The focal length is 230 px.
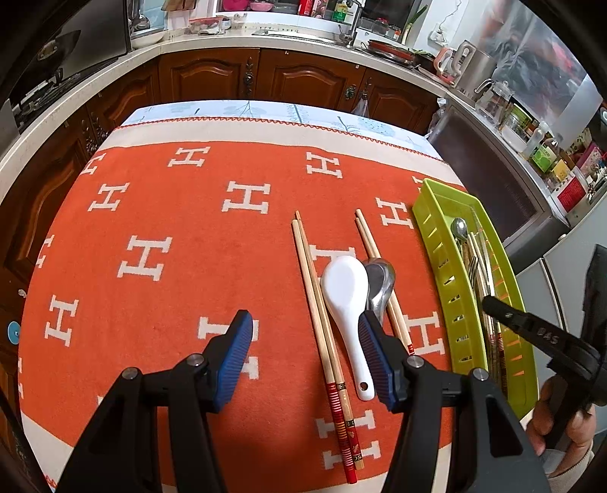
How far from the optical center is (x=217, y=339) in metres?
0.092

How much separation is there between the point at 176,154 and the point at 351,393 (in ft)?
1.066

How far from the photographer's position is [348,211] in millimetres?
252

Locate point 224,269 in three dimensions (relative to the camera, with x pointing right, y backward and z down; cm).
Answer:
(-6.5, -18.8, 1.0)

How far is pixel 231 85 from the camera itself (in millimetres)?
613

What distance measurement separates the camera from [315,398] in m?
0.149

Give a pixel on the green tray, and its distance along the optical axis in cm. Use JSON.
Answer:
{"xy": [452, 288], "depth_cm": 19.9}

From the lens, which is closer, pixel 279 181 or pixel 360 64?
pixel 279 181

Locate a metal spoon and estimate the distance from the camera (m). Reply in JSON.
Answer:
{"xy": [379, 281], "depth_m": 0.180}

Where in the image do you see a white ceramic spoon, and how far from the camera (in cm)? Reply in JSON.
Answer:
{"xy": [347, 288], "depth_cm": 17.4}

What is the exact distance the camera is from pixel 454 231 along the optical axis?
26.8 centimetres

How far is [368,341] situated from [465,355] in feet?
0.474

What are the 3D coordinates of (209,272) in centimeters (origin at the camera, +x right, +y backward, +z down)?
(-7.7, -18.3, 1.3)

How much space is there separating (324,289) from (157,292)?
0.138 metres

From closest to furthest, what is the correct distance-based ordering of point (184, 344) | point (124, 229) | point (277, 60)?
1. point (184, 344)
2. point (124, 229)
3. point (277, 60)

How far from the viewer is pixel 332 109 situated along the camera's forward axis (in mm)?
744

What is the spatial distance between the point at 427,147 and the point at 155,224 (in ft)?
1.763

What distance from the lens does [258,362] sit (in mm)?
155

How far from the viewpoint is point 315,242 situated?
0.724ft

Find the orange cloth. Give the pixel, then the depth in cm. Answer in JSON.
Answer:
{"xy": [190, 235], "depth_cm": 19.7}

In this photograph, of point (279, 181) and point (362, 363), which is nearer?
point (362, 363)
